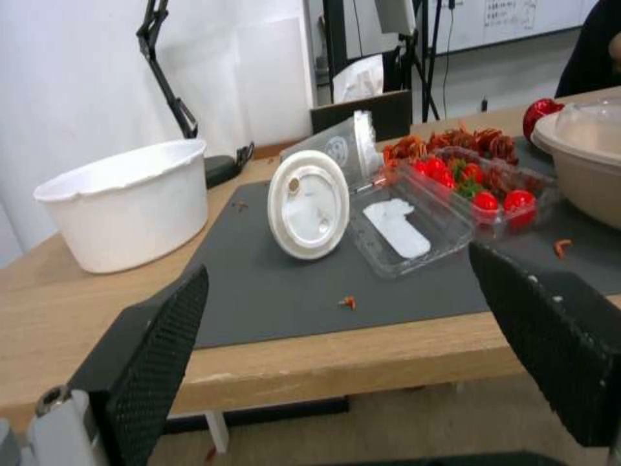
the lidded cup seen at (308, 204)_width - 0.089 m
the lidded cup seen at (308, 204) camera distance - 0.334 m
